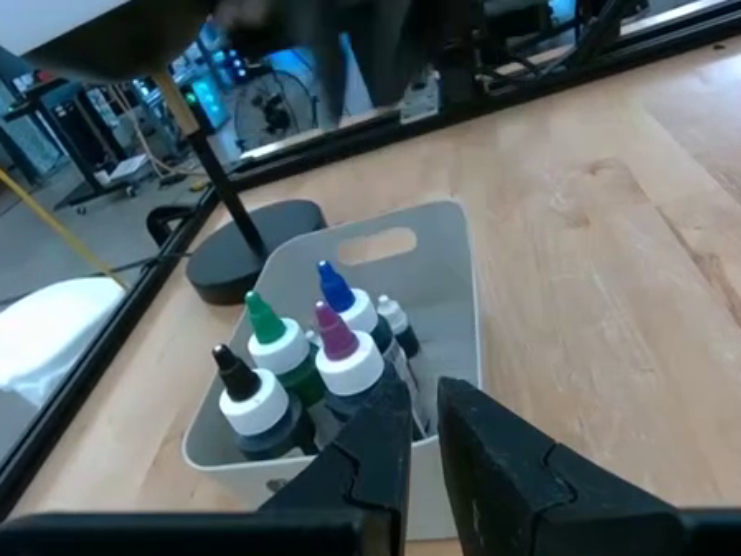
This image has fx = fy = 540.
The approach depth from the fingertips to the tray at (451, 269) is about 26.4 cm.
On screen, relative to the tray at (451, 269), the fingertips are lower.
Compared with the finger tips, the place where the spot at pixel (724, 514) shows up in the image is lower.
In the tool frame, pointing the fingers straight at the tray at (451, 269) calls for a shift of 4.7 cm to the right and 5.3 cm down.
